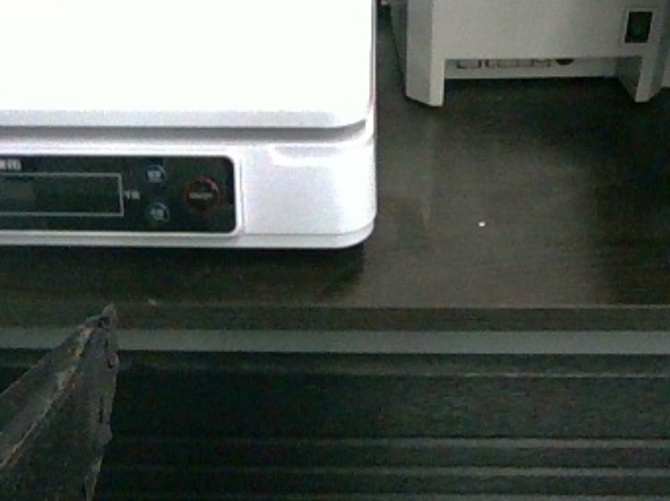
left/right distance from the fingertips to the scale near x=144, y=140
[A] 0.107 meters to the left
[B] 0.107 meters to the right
A

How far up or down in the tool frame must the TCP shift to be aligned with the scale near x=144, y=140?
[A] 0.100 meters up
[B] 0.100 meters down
B

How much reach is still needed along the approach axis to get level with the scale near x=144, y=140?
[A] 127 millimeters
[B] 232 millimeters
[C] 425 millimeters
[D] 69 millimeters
B

